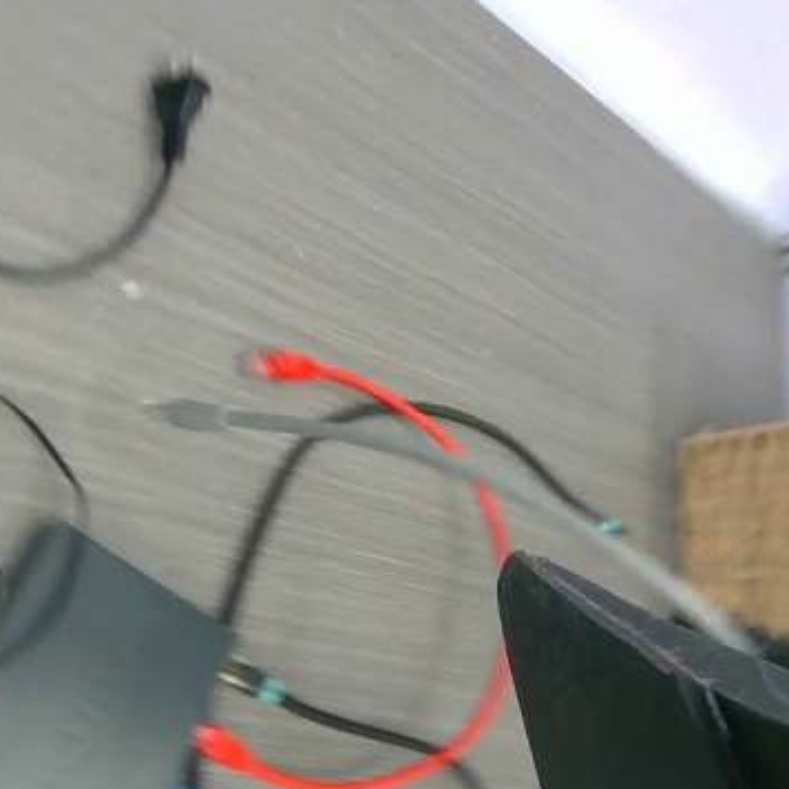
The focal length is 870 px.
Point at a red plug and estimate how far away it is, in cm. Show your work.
Pixel: (290, 367)
Edges: (242, 365), (321, 365)
Size in pixels = 321 − 242 = 79 px
Physical size ≈ 4.3 cm
Depth = focal length × physical size ÷ size in pixels = 870 × 4.3 ÷ 79 = 47.4 cm
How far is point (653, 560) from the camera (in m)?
0.622
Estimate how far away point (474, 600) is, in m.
0.509
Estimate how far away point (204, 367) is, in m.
0.424
